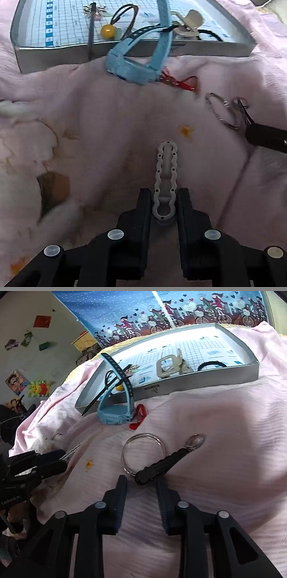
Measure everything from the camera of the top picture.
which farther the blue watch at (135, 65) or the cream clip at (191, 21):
cream clip
